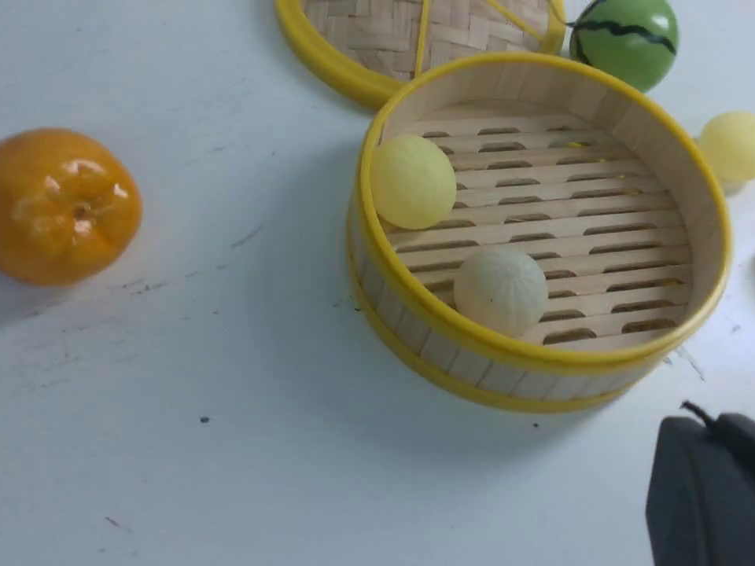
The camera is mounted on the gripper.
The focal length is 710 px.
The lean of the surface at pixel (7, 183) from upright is 70 degrees.
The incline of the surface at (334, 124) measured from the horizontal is 0 degrees.
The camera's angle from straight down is 31 degrees.
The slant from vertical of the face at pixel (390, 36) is 73 degrees.
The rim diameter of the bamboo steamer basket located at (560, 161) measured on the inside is 0.21m.
